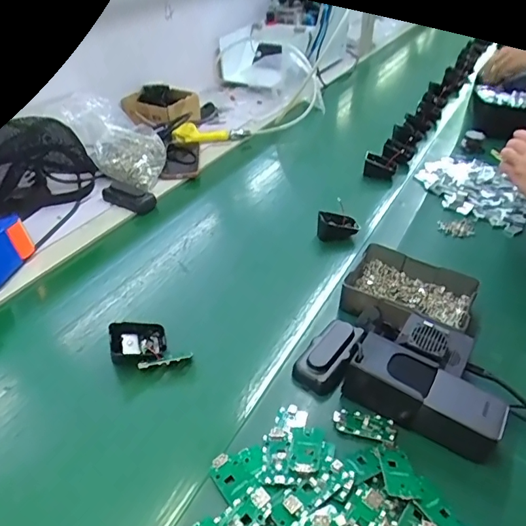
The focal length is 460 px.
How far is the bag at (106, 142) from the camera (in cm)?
94.9
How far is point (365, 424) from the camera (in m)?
0.488
